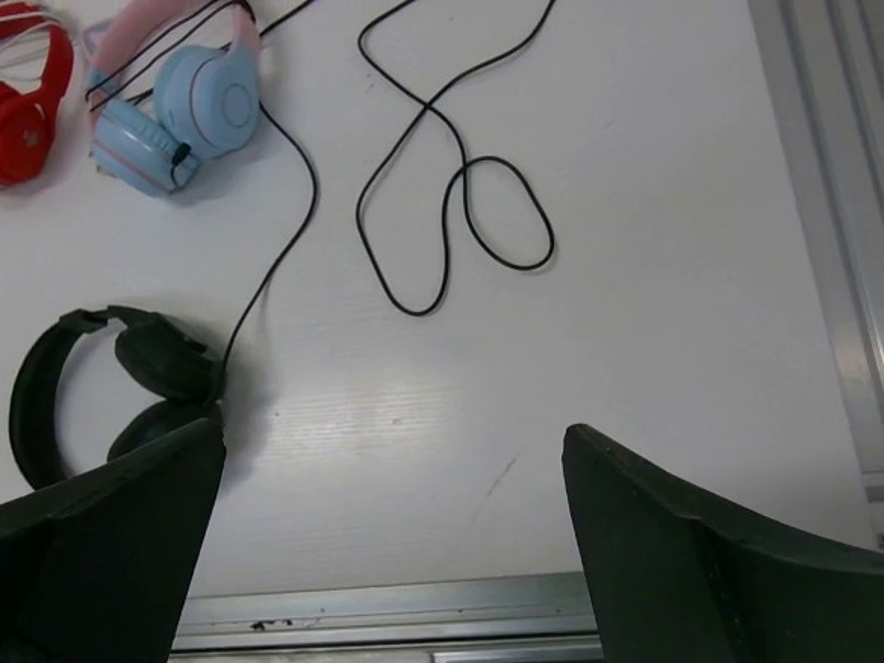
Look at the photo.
Q: Imagine wiping the image blank with a sideways stroke beginning at the left border. Does the earcup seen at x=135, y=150 vanish ahead of the centre point?
A: yes
Q: A horizontal line sweeps down the photo from the top edge. Which of the black headphones or the earcup does it touch first?
A: the earcup
Q: Would the earcup sit on the right once the photo is rotated through 180 degrees?
A: yes
Q: Which side edge, right or left, could the black headphones reach with the shorter sideways trip?
A: left
Q: Turn the image a quarter turn anticlockwise: which of the earcup or the black headphones is then nearer the right-hand edge?
A: the black headphones
